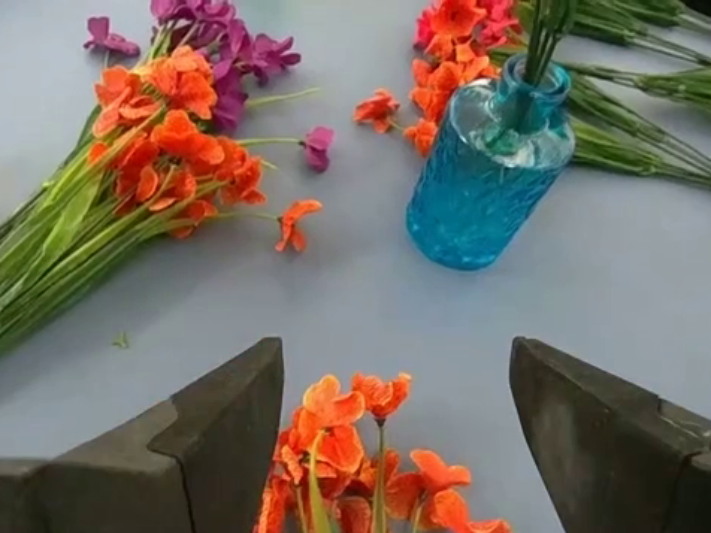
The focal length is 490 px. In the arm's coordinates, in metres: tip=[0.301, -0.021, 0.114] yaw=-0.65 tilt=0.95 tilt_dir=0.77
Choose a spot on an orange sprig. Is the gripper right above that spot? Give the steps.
Orange sprig: at (359, 471)
Going straight down, the gripper lands at: (333, 455)
Error right in the picture ≈ 0.012 m
Error up in the picture ≈ -0.003 m
Picture right, in the arm's axes = (cos(yaw), sin(yaw)) = (cos(-0.65), sin(-0.65)) = (0.796, -0.605)
Picture up, in the arm's axes = (-sin(yaw), cos(yaw)) = (0.605, 0.796)
Move = error right × picture right + error up × picture up = 0.012 × (0.796, -0.605) + (-0.003) × (0.605, 0.796) = (0.008, -0.010) m
Goal = tip + move = (0.301, -0.021) + (0.008, -0.010) = (0.309, -0.031) m
Length of the move = √(0.008² + (-0.010)²) = 0.013 m
Lined up (within 0.02 m)? 0.013 < 0.02, so yes
